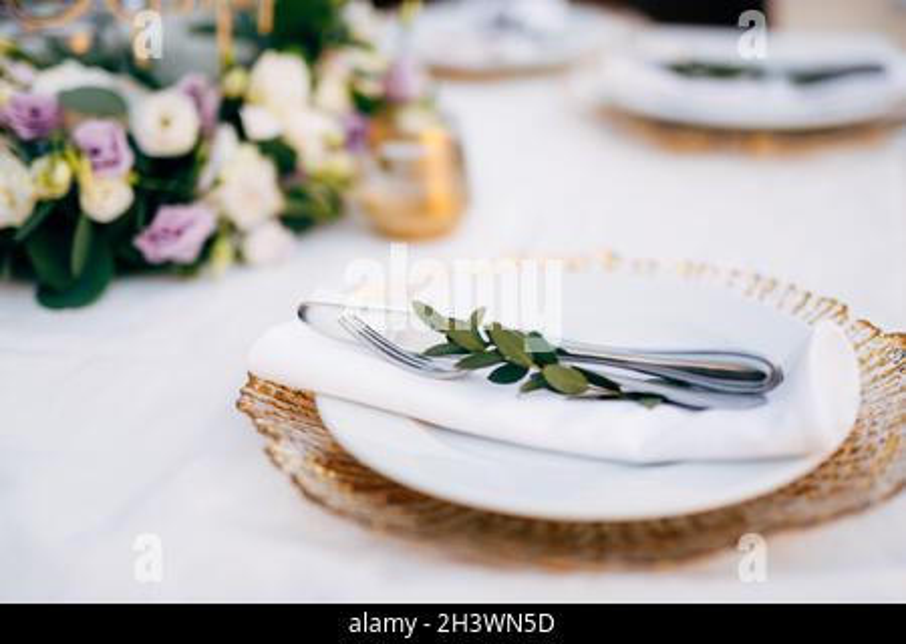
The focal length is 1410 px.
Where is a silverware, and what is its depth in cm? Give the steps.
Pixel: (649, 363)
Opposite edges: (303, 306), (782, 379)
Apparent size = sqrt((782 - 303)^2 + (379 - 306)^2) = 485 px
Actual size: about 21.9 cm
Depth = focal length * actual size / apparent size = 1410 * 21.9 / 485 = 63.7 cm
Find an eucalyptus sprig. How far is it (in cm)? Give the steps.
Pixel: (518, 357)
Opposite edges: (413, 308), (653, 405)
Apparent size = sqrt((653 - 413)^2 + (405 - 308)^2) = 259 px
Actual size: about 11.9 cm
Depth = focal length * actual size / apparent size = 1410 * 11.9 / 259 = 64.8 cm
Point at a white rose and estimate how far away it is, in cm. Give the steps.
Pixel: (248, 190)
Opposite edges: (246, 143), (250, 228)
Apparent size = sqrt((250 - 246)^2 + (228 - 143)^2) = 85 px
Actual size: about 5.2 cm
Depth = focal length * actual size / apparent size = 1410 * 5.2 / 85 = 86.3 cm
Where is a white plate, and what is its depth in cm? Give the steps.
Pixel: (568, 473)
Opposite edges: (375, 469), (802, 341)
Apparent size = sqrt((802 - 375)^2 + (469 - 341)^2) = 446 px
Actual size: about 19.0 cm
Depth = focal length * actual size / apparent size = 1410 * 19.0 / 446 = 60.1 cm
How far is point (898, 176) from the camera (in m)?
1.01
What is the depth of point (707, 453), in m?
0.59
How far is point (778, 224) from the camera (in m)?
0.94
